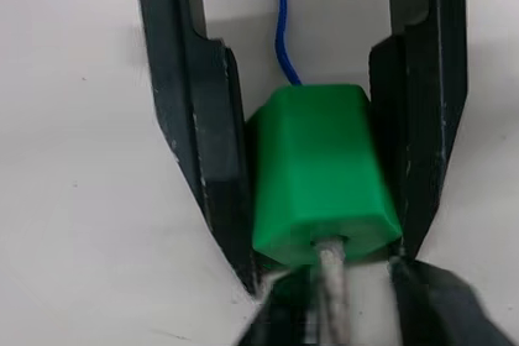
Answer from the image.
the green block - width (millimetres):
25
